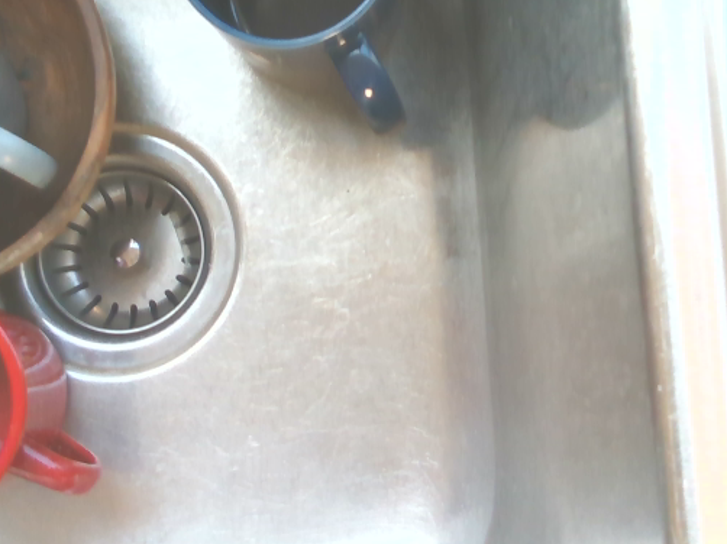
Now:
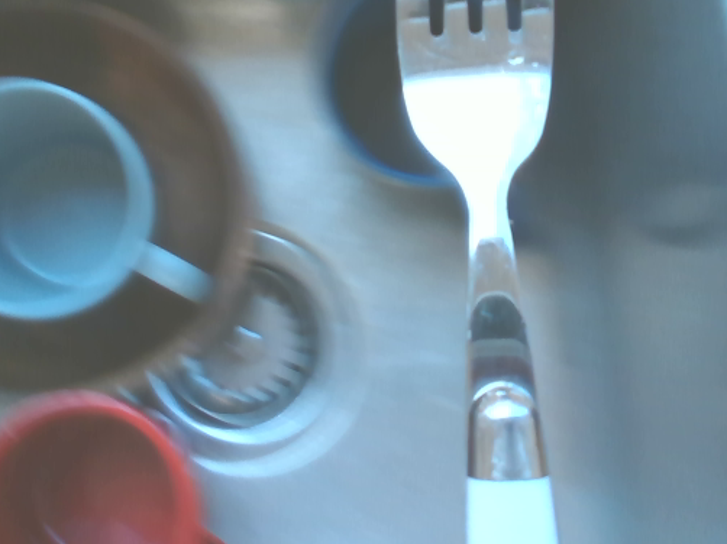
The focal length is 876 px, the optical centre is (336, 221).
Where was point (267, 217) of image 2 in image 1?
[152, 118]
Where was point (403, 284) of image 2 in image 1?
[293, 187]
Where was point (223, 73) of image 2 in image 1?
out of view
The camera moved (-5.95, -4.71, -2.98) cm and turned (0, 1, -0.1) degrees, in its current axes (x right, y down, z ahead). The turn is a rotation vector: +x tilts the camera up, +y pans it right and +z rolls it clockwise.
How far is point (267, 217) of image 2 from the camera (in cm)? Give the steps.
In image 1: (152, 118)
Lens distortion: small
Corrected for the turn = (152, 118) rotated by (0, -1, 0.1) degrees = (136, 117)
Shift in x = 136 - 267 = -131 px
Pixels from centre = 136 - 336 = -200 px
Depth = (focal length * move right - pixels from centre * move ahead) / shift = (876 * (-5.95) - (-200) * (-2.98)) / (-131) = (-5212.2 - 596) / (-131) = -5808.2 / (-131) = 44.3 cm
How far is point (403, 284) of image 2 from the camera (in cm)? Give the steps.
In image 1: (293, 187)
Lens distortion: small
Corrected for the turn = (293, 187) rotated by (0, -1, 0.1) degrees = (278, 187)
Shift in x = 278 - 403 = -125 px
Pixels from centre = 278 - 336 = -58 px
Depth = (focal length * move right - pixels from centre * move ahead) / shift = (876 * (-5.95) - (-58) * (-2.98)) / (-125) = (-5212.2 - 172.84) / (-125) = -5385.04 / (-125) = 43.1 cm
